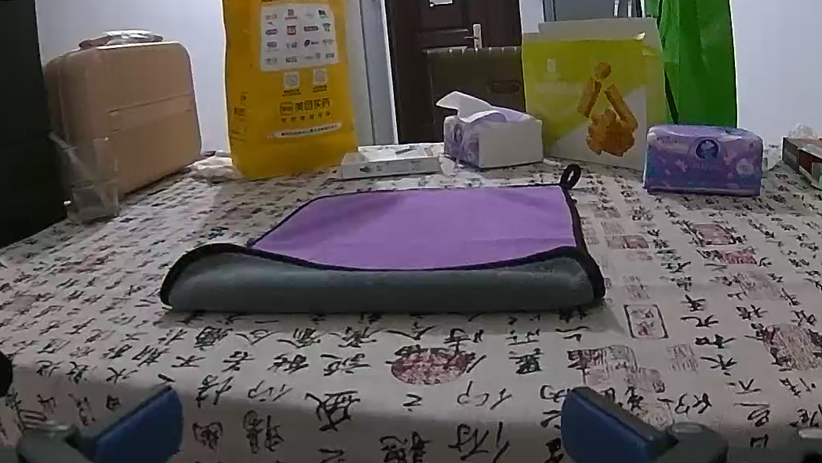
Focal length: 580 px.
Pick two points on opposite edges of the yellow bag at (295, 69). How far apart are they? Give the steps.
True span ≈ 18.7 cm
Edge pixels: (226, 76), (348, 65)
Span in pixels = √((348 − 226)² + (76 − 65)²) = 122 px
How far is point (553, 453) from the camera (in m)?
0.241
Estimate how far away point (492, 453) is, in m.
0.249
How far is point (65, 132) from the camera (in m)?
0.752
